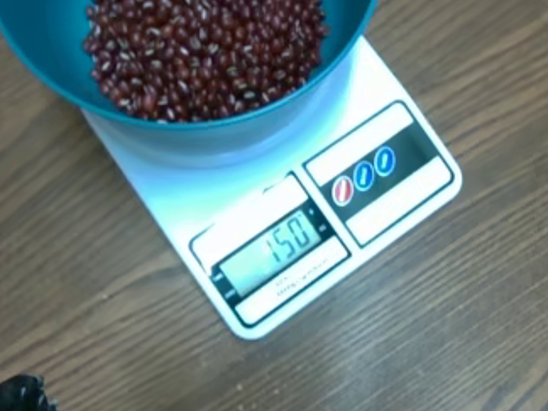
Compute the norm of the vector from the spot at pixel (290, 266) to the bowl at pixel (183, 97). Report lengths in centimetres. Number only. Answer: 10.1
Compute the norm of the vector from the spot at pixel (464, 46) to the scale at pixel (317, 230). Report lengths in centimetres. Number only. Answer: 15.3
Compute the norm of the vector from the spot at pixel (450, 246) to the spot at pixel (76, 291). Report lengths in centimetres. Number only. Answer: 21.0
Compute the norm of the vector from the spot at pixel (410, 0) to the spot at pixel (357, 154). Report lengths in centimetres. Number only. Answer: 11.6
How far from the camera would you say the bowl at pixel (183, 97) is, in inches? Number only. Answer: 10.6
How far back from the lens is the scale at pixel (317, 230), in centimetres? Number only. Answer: 29.4
